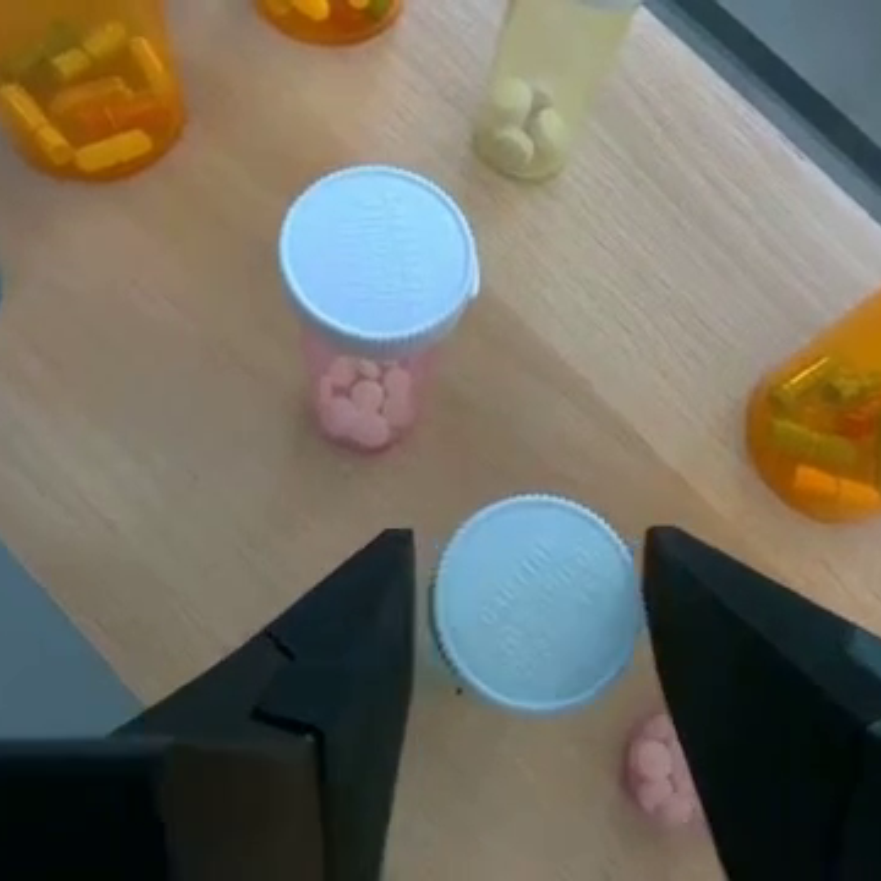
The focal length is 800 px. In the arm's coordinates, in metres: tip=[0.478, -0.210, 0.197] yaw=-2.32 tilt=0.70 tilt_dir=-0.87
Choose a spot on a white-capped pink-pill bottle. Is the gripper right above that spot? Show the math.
White-capped pink-pill bottle: pixel (534, 608)
Where the gripper would land: (547, 573)
Gap right in the picture ~ -0.004 m
Gap up in the picture ~ -0.006 m
Picture right, in the arm's axes = (cos(yaw), sin(yaw)) = (cos(-2.32), sin(-2.32)) = (-0.681, -0.732)
Picture up, in the arm's axes = (-sin(yaw), cos(yaw)) = (0.732, -0.681)
Move = gap right * picture right + gap up * picture up = -0.004 * (-0.681, -0.732) + (-0.006) * (0.732, -0.681) = (-0.002, 0.007) m
Goal = tip + move = (0.478, -0.210) + (-0.002, 0.007) = (0.476, -0.203) m
Distance to move = sqrt((-0.002)**2 + 0.007**2) = 0.007 m
Lined up (within 0.02 m)? 0.007 < 0.02, so yes
